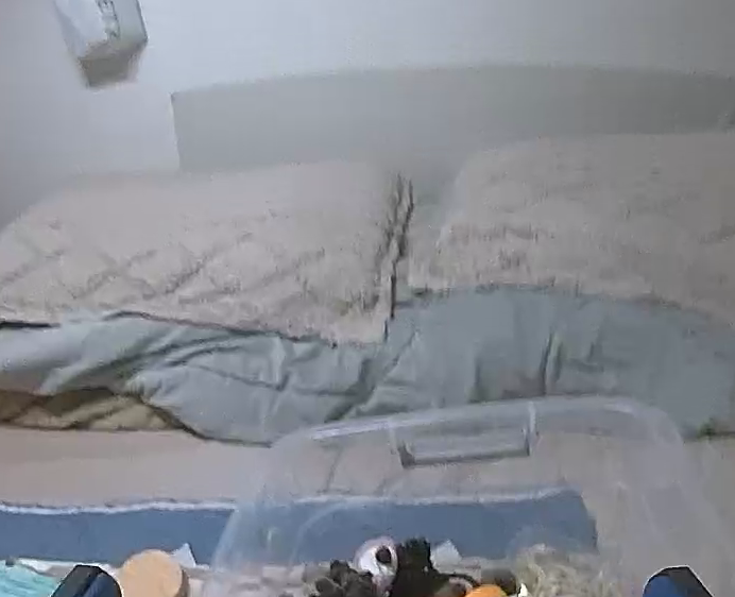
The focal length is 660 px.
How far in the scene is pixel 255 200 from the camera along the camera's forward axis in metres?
0.924

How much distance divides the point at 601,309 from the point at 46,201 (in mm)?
886

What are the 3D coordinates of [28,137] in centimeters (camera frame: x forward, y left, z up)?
(120.0, 69.4, 35.1)

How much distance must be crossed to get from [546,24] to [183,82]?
66.6cm

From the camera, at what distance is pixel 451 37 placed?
1.101 meters

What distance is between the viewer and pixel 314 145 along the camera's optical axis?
1175 millimetres

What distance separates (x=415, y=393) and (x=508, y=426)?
0.353 m

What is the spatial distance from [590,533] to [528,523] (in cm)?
6.0

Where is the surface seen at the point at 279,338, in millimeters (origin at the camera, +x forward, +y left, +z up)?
(808, 108, -48)

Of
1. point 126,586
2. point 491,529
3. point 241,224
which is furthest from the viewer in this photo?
point 241,224

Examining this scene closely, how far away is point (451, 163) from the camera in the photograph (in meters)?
1.164

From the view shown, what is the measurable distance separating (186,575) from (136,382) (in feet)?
1.152

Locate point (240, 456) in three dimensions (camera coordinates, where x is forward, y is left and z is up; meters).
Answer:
(0.763, 0.154, -0.187)

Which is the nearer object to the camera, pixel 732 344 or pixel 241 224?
pixel 732 344

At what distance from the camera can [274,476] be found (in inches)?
15.31

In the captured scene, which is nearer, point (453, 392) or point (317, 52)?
point (453, 392)

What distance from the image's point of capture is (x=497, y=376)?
0.746 meters

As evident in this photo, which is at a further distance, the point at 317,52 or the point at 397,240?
the point at 317,52

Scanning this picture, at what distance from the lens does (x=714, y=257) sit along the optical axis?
0.762 m

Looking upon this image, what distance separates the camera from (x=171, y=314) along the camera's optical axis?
82.1 cm

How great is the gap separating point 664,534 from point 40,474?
731mm

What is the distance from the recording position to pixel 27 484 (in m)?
0.730

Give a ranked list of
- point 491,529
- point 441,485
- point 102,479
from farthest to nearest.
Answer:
point 102,479 > point 441,485 > point 491,529
